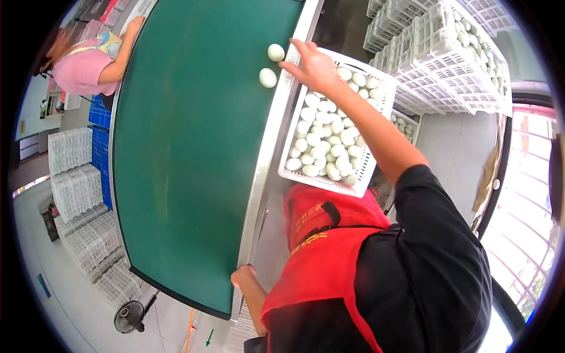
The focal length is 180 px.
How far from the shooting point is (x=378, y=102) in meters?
0.612

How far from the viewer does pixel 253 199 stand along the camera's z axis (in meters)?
0.527

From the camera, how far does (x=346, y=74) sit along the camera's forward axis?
1.850 feet

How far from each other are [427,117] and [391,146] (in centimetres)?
104.2

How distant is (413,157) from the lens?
0.979 ft

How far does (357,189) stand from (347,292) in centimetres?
48.9

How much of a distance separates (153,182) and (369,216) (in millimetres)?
737

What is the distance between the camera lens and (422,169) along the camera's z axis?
0.266 metres

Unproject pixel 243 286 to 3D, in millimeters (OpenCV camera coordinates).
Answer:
(-146, 348, 501)

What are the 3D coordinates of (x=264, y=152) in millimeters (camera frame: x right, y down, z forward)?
(-64, -76, 491)

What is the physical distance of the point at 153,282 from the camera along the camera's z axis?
0.672m

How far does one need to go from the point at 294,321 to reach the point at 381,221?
34.2 centimetres

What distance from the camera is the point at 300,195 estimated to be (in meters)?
0.681

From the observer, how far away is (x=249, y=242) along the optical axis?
57.4cm

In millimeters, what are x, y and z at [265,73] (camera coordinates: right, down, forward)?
(-60, -280, 412)

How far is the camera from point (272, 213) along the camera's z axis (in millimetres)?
1539
